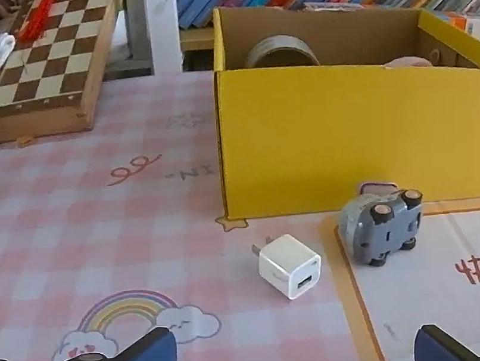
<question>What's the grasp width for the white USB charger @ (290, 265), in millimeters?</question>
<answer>41 mm.</answer>
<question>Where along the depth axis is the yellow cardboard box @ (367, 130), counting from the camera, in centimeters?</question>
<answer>30 cm.</answer>
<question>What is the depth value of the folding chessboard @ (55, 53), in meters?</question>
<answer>0.44 m.</answer>
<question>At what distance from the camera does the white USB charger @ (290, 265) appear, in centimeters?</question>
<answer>27 cm.</answer>
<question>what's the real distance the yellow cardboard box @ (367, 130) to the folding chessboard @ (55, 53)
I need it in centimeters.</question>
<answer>39 cm.</answer>
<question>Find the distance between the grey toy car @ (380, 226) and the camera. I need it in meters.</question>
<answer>0.28 m.</answer>
